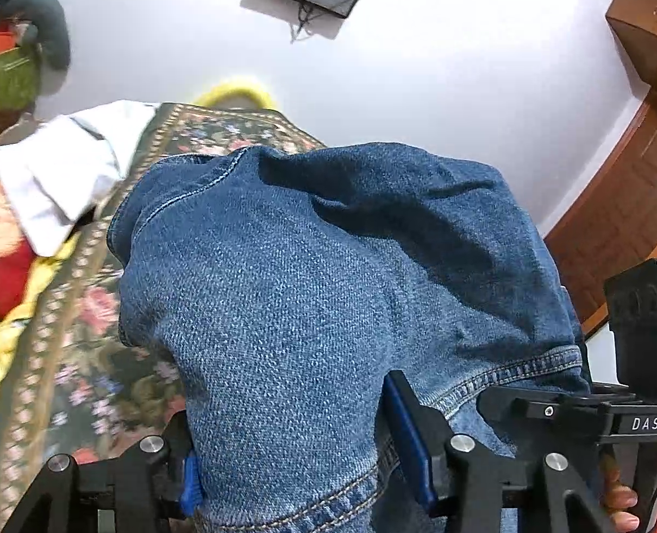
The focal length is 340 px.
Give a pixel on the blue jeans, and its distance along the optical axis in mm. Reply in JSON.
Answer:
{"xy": [307, 293], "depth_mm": 99}

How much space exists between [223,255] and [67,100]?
5.584 ft

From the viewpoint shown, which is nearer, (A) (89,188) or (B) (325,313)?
(B) (325,313)

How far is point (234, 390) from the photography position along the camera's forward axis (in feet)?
0.252

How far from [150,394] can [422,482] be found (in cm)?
31.4

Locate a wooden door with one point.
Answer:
(655, 172)

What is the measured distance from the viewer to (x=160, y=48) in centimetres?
105.3

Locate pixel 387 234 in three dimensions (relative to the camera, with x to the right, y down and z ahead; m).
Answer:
(0.026, -0.014, 0.142)

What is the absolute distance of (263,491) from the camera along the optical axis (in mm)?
68

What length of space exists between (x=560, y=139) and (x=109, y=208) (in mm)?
2271

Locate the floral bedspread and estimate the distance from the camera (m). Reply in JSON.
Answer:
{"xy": [99, 335], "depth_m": 0.283}

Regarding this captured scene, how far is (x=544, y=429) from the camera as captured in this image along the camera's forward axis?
0.425 feet

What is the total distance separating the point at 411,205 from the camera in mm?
138

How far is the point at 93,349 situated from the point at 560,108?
227.8cm

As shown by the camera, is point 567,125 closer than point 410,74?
No

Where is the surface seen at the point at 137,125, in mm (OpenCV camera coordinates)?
(-382, -299, 557)

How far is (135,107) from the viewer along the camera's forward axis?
0.584 m

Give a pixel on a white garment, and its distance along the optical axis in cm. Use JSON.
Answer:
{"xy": [62, 166], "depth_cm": 39.6}

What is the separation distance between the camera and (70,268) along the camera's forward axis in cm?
31.9

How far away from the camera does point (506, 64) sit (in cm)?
129.3

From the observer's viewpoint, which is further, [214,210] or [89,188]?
[89,188]
